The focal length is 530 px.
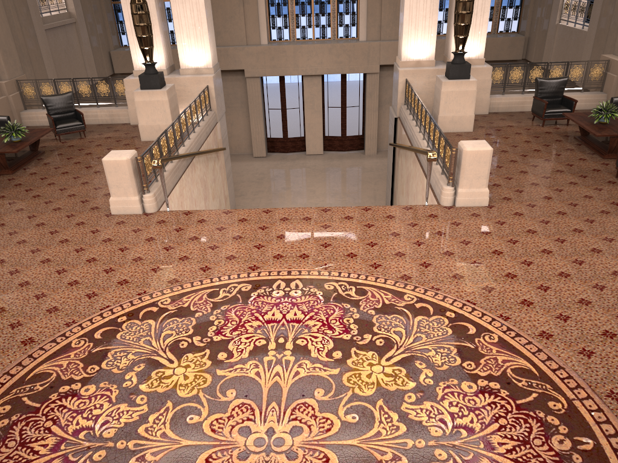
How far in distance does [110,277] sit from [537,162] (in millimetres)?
6954

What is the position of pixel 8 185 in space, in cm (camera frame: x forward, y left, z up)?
(898, 498, 76)

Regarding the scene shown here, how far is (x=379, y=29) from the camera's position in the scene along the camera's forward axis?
58.9 ft

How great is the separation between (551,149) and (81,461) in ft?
29.3

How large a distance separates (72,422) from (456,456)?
2.92 meters

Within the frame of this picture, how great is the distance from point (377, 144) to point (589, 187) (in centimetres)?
1166

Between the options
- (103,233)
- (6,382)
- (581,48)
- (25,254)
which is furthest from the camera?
(581,48)

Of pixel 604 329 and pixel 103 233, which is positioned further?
pixel 103 233

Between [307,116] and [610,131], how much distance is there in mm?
11483

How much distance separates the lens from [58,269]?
20.6 feet

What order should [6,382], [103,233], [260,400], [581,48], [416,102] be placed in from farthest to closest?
[581,48], [416,102], [103,233], [6,382], [260,400]

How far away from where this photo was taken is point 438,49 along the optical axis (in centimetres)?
1788

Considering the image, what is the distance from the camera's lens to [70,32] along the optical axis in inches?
627

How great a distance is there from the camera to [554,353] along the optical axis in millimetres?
4562

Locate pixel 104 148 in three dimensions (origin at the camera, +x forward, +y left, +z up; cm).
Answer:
(1067, 400, 160)

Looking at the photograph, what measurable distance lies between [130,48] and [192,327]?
8.73 metres

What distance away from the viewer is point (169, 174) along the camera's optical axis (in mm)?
8460

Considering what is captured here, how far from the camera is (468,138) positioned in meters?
10.4

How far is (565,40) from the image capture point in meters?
15.4

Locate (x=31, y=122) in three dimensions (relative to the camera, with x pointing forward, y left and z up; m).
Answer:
(12.49, 6.31, 2.46)

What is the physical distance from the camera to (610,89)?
1178 cm

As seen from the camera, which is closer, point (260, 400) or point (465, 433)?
point (465, 433)

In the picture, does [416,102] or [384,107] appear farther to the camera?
[384,107]
